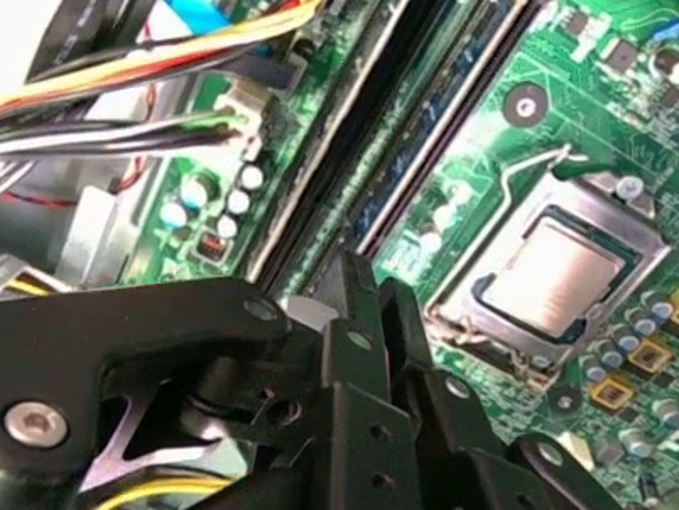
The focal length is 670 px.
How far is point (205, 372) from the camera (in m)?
0.110
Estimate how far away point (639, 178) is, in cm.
18.8
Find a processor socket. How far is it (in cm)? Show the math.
Position in the image: (541, 282)
Edge pixels: (479, 352), (615, 198)
Apparent size = √((615 - 479)² + (352 - 198)²) = 205 px
Real size ≈ 6.4 cm
Distance = focal length × real size / apparent size = 670 × 6.4 / 205 = 20.9 cm
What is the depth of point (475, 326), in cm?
21.8
